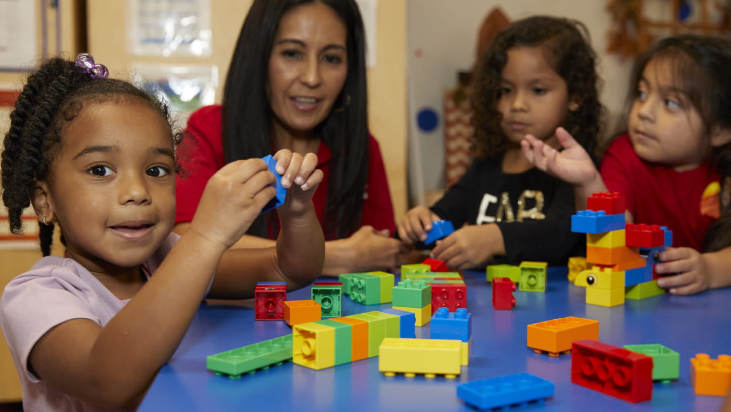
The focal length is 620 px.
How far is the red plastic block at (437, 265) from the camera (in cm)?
113.0
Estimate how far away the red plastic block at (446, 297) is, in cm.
82.6
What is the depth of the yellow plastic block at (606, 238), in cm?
96.5
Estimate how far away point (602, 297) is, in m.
0.929
